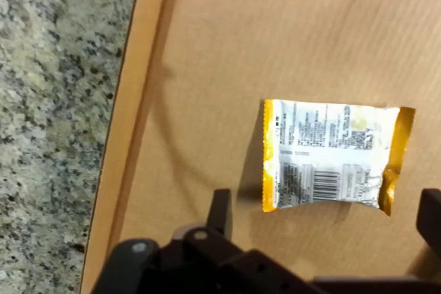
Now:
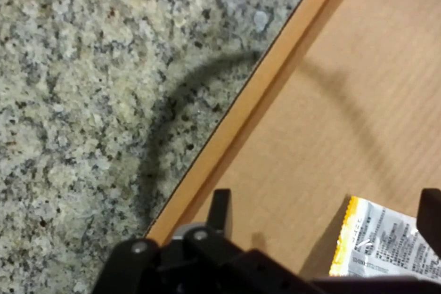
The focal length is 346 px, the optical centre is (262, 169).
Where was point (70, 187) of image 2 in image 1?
[19, 162]
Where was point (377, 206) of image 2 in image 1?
[288, 102]
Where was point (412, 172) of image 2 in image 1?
[311, 63]
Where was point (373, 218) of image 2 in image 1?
[288, 114]
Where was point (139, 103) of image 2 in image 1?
[45, 68]
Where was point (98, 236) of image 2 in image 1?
[64, 195]
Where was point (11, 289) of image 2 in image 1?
[12, 257]
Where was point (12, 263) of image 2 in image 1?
[2, 237]
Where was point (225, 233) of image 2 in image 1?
on the gripper
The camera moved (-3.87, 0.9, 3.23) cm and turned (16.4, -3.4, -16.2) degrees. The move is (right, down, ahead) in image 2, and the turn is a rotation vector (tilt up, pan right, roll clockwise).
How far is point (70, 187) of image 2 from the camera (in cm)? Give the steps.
Match in image 1: (19, 162)
Lens distortion: small
Without the rotation = (19, 162) rotated by (-16.4, 3.4, 16.2) degrees = (44, 196)
Parallax in x = 44 - 70 = -26 px
Pixels from centre = 44 - 262 = -218 px
Depth = (focal length · move right - pixels from centre · move ahead) / parallax = (346 · (-3.87) - (-218) · 3.23) / (-26) = (-1339.02 - (-704.14)) / (-26) = -634.88 / (-26) = 24.4 cm
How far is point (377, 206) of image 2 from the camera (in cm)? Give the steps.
Match in image 1: (288, 102)
Lens distortion: small
Without the rotation = (288, 102) rotated by (-16.4, 3.4, 16.2) degrees = (312, 213)
Parallax in x = 312 - 377 = -65 px
Pixels from centre = 312 - 262 = 50 px
Depth = (focal length · move right - pixels from centre · move ahead) / parallax = (346 · (-3.87) - 50 · 3.23) / (-65) = (-1339.02 - 161.5) / (-65) = -1500.52 / (-65) = 23.1 cm
